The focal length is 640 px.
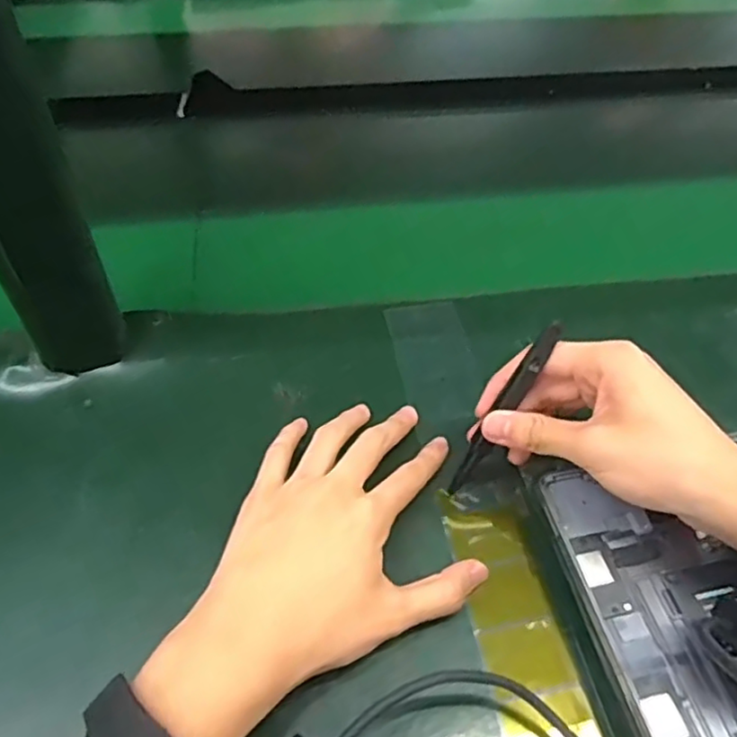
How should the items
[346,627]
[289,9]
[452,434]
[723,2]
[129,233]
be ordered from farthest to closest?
1. [723,2]
2. [289,9]
3. [129,233]
4. [452,434]
5. [346,627]

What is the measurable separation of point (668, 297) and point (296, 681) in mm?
377

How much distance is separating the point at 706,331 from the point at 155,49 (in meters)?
0.822

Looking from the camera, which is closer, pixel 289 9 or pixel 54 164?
pixel 54 164

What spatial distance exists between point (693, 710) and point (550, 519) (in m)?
0.100

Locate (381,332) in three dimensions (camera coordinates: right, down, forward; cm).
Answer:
(0.9, -2.5, 44.6)

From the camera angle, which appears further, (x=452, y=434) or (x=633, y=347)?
(x=452, y=434)

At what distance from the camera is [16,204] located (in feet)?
1.067

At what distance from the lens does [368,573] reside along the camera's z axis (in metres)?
0.306

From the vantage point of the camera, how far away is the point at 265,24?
37.20 inches

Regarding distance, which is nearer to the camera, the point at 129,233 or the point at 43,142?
the point at 43,142

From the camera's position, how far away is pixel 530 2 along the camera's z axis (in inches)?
38.43

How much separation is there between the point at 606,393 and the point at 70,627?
28.6 cm

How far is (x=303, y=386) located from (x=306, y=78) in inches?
29.54

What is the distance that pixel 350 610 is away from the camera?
295 millimetres

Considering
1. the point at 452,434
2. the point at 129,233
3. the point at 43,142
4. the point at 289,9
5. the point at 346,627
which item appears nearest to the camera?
the point at 346,627

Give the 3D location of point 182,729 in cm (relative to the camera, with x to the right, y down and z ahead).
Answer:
(-7.1, 13.8, 24.5)

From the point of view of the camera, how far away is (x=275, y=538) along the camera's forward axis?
11.97 inches

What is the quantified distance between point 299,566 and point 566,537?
0.446 feet

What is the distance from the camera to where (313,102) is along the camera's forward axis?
671 millimetres

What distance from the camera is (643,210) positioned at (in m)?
0.572

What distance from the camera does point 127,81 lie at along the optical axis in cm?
90.9

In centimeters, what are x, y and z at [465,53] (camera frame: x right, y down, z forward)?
(14.6, -47.7, 97.0)
